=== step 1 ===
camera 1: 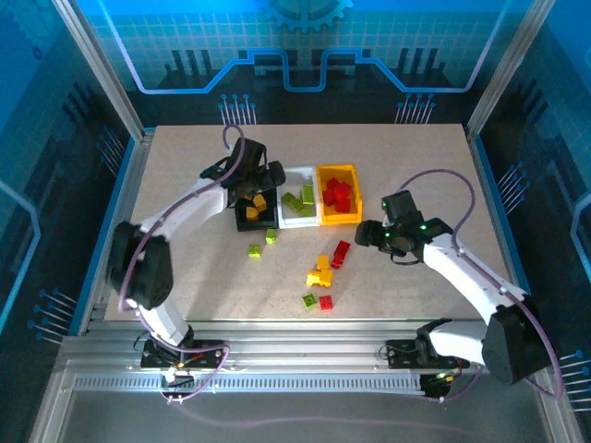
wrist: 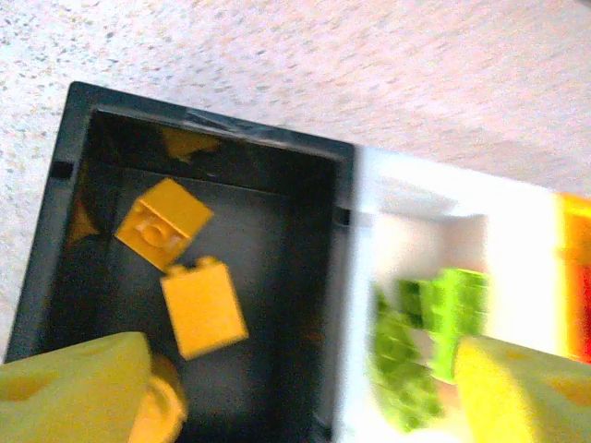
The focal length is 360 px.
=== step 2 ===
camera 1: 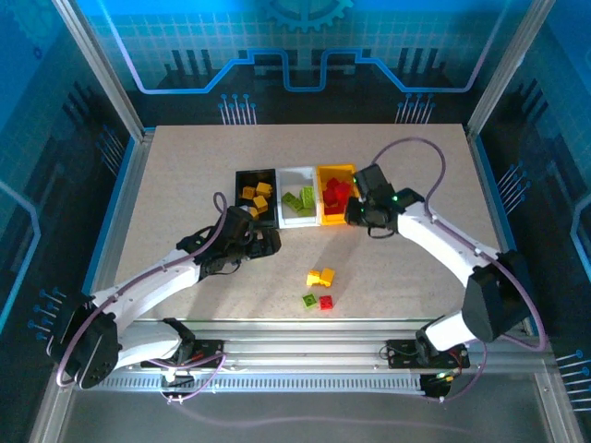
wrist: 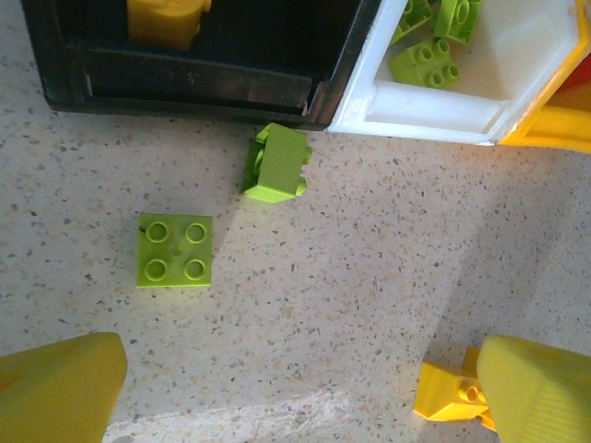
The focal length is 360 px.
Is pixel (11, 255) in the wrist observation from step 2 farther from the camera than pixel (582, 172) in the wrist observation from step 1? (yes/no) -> no
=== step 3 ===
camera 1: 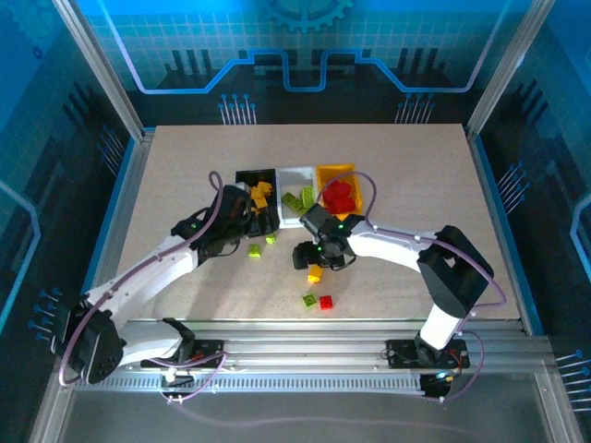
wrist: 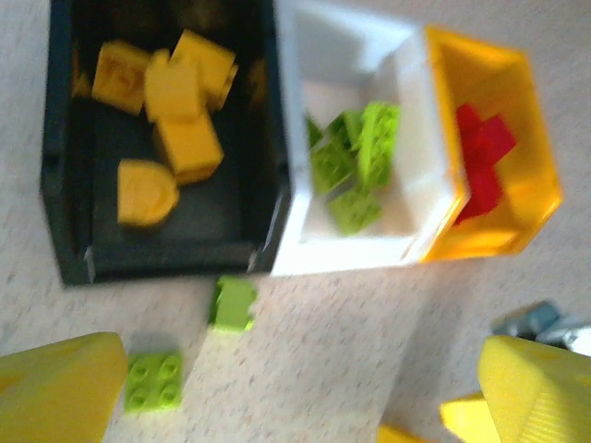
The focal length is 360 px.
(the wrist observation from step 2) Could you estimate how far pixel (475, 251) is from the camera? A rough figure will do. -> 25 cm
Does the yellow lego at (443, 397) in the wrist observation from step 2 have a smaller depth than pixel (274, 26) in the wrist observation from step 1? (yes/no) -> yes
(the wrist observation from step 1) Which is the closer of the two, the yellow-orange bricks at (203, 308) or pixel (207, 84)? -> the yellow-orange bricks at (203, 308)
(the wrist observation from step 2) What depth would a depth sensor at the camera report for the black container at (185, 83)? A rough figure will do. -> 14 cm
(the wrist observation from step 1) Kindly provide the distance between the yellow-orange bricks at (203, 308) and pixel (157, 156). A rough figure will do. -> 8 cm
